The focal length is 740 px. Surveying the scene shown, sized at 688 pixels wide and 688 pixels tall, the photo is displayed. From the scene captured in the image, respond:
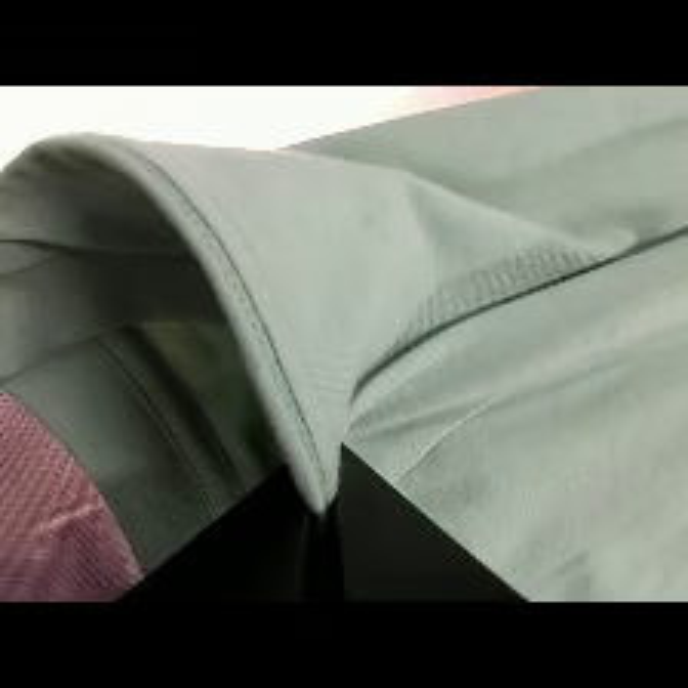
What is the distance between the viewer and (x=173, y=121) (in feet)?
0.644

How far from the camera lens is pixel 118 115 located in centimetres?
19.0

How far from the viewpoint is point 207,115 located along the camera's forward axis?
0.200 metres

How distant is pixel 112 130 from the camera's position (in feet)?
0.624
